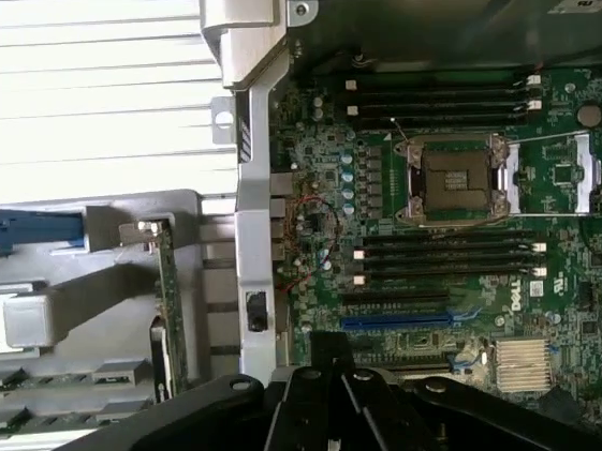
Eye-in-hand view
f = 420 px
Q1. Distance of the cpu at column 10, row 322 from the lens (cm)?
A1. It's about 22.7cm away.

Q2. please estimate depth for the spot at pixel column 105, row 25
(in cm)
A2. That's 36.2cm.

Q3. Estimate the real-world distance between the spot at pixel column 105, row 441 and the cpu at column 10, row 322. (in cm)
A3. Somewhere around 19.3cm.

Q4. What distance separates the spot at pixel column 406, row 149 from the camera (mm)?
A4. Estimated at 356mm.

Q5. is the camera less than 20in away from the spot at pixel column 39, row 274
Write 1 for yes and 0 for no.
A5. 1

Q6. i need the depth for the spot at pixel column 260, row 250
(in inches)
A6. 8.0in, roughly.

